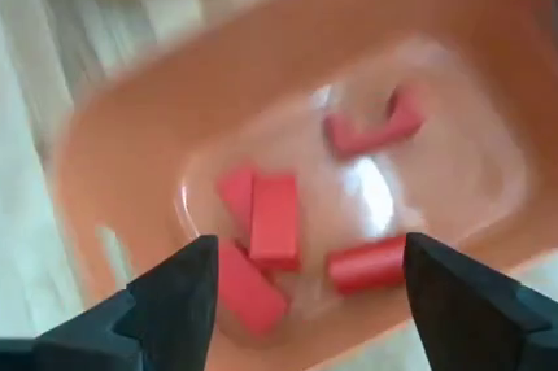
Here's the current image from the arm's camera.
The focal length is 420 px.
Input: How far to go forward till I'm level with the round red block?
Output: 4.9 in.
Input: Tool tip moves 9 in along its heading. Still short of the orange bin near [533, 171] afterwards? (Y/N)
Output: N.
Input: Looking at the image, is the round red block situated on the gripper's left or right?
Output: Right.
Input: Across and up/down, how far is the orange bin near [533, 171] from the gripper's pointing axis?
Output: Right: 6.3 in, down: 1.2 in.
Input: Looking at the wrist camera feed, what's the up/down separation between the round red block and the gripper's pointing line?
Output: Down: 3.2 in.
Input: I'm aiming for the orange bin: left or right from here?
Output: Right.
